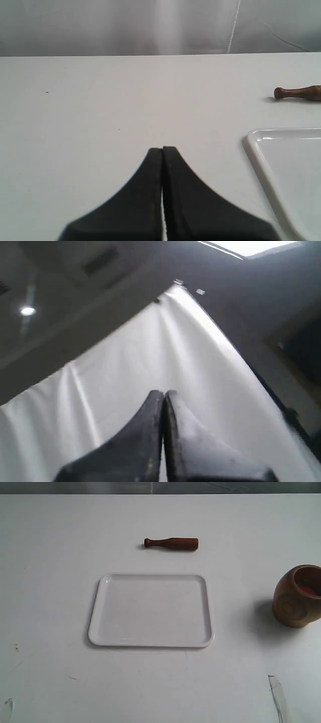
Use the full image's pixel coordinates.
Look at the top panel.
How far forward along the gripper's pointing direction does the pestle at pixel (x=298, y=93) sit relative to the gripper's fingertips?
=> 34.5 cm
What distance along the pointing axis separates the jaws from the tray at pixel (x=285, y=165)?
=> 19.4 cm
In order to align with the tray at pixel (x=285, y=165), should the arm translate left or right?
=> right
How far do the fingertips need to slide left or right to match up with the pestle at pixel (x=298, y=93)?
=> 25.7 cm right
